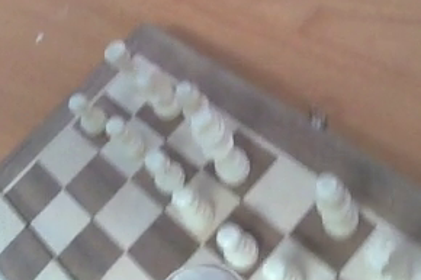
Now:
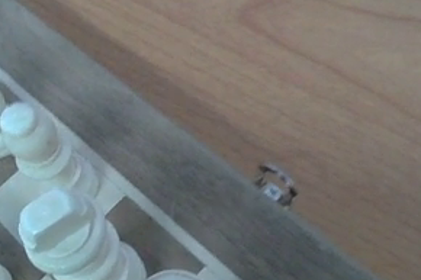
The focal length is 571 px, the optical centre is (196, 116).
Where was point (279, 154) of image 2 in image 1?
[323, 105]
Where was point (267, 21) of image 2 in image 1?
[316, 30]
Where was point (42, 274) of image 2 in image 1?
[199, 169]
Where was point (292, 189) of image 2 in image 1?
[324, 118]
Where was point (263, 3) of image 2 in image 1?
[313, 20]
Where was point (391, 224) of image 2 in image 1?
[387, 135]
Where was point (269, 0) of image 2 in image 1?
[317, 18]
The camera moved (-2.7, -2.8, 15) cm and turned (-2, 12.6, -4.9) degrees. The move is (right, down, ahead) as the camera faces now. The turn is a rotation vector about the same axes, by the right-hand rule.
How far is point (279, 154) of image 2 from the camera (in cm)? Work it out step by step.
Same point in image 1: (323, 105)
Lens distortion: small
Corrected for the turn = (323, 105) rotated by (2, -12.6, 4.9) degrees = (197, 91)
Disparity in x = 197 − 279 = -82 px
Pixels from centre = 197 − 196 = 1 px
Depth = (focal length × move right − pixels from centre × move ahead) ÷ disparity = (571 × (-2.7) − 1 × 15) ÷ (-82) = (-1541.7 − 15) ÷ (-82) = -1556.7 ÷ (-82) = 19.0 cm
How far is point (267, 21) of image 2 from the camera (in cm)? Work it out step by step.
Same point in image 1: (316, 30)
Lens distortion: small
Corrected for the turn = (316, 30) rotated by (2, -12.6, 4.9) degrees = (197, 17)
Disparity in x = 197 − 267 = -70 px
Pixels from centre = 197 − 196 = 1 px
Depth = (focal length × move right − pixels from centre × move ahead) ÷ disparity = (571 × (-2.7) − 1 × 15) ÷ (-70) = (-1541.7 − 15) ÷ (-70) = -1556.7 ÷ (-70) = 22.2 cm
